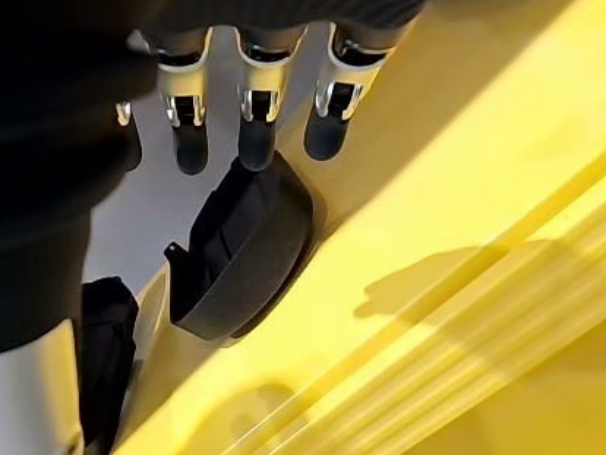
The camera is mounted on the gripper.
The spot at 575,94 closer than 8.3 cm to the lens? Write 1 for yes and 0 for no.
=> 0
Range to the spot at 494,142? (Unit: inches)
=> approximately 8.1 in
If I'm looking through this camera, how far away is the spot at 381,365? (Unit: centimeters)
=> approximately 18.0 cm
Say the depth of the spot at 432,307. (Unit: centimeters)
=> approximately 17.6 cm
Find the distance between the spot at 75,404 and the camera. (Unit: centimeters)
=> approximately 8.4 cm
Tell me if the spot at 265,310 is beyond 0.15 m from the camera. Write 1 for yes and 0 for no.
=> 1
